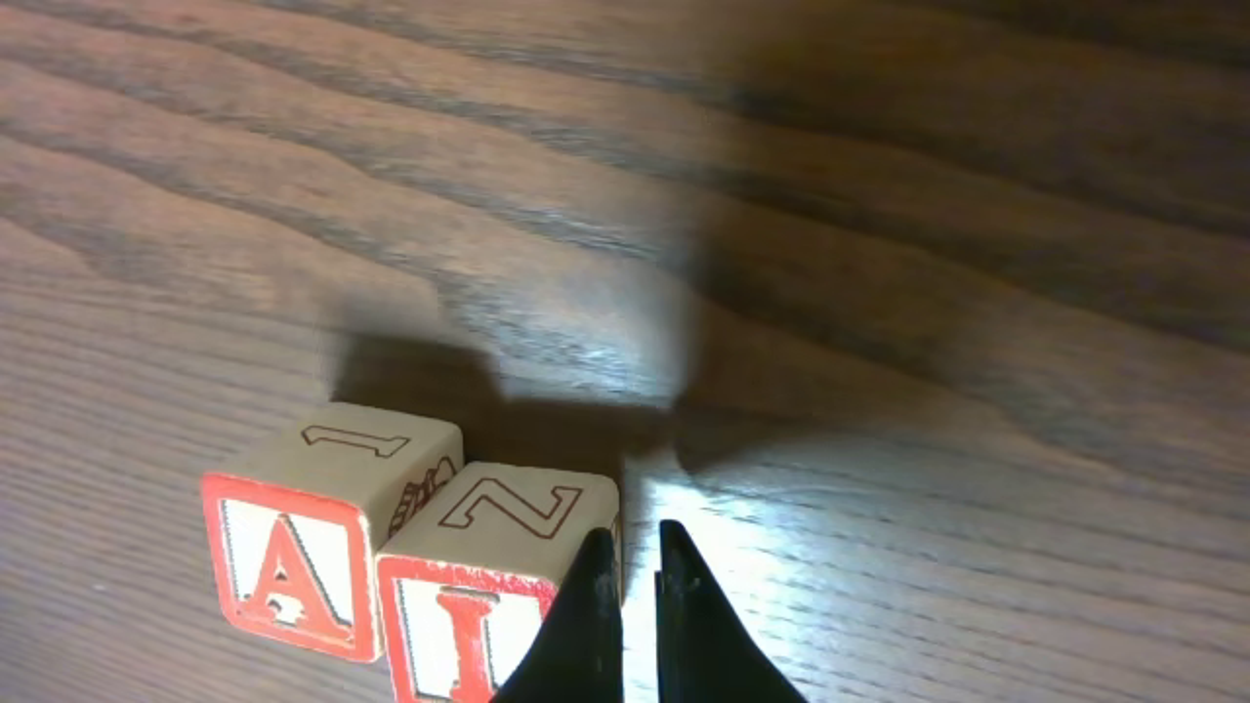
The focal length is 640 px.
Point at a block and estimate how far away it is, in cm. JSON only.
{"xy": [319, 495], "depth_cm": 9.4}
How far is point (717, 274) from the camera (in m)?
0.098
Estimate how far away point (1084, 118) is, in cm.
8.1
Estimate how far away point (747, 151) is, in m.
0.092
